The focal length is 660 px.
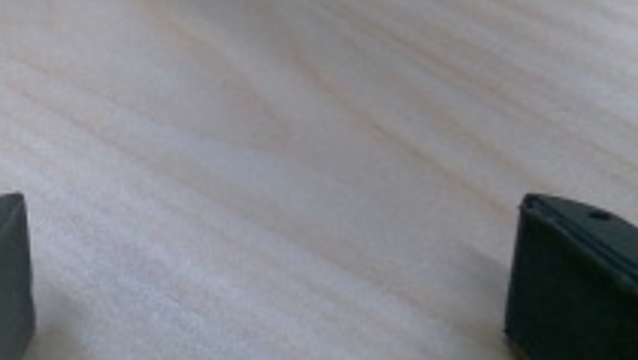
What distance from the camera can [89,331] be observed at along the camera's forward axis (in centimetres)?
10.2

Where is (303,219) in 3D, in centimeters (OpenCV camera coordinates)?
(-0.3, 0.7, 11.7)

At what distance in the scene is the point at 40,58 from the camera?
12.8cm

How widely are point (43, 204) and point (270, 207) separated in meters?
0.041

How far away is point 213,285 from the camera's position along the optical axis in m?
0.109

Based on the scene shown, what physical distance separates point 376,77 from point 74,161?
61 mm

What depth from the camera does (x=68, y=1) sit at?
13.6 centimetres

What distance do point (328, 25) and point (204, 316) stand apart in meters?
0.067

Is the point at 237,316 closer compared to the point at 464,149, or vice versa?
the point at 237,316

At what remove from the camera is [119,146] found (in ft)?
0.393

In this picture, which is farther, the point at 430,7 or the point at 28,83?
the point at 430,7

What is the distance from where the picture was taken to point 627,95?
0.454 feet

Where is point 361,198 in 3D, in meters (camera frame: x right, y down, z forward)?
(0.007, 0.003, 0.120)

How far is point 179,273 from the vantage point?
10.9cm

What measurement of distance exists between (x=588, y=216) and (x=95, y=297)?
74mm

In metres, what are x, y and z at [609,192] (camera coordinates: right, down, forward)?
(0.051, 0.002, 0.127)

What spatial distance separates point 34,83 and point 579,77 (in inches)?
4.26

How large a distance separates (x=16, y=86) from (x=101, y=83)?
0.017m

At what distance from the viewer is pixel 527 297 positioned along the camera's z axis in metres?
0.090

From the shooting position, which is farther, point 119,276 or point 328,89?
point 328,89

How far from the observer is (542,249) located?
8.7 cm
